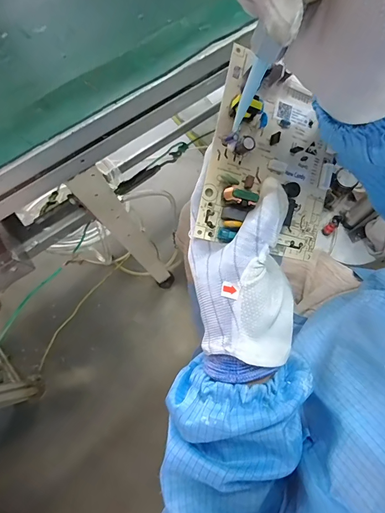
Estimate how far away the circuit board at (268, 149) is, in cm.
24.7
